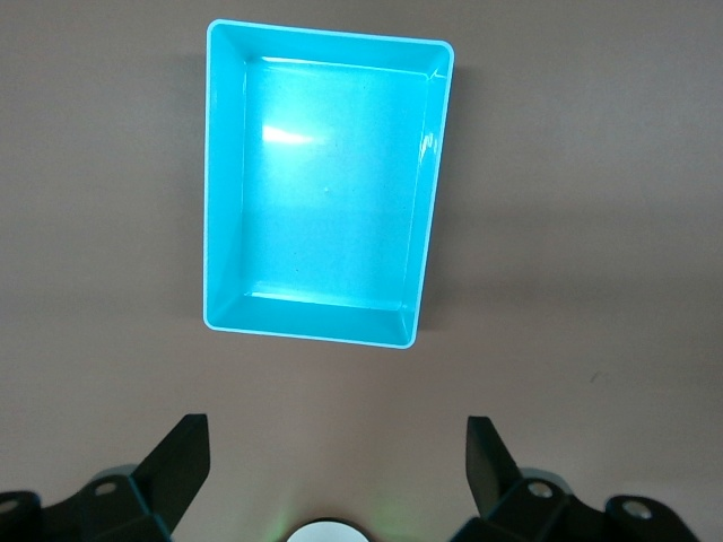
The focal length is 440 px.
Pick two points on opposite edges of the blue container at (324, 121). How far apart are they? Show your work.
Physical size ≈ 32.1 cm
Opposite edges: (302, 337), (332, 32)
Size in the image = √((332 − 302)² + (337 − 32)²) = 306 px
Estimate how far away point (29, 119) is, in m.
0.535
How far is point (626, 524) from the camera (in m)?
0.091
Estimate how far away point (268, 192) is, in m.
0.555
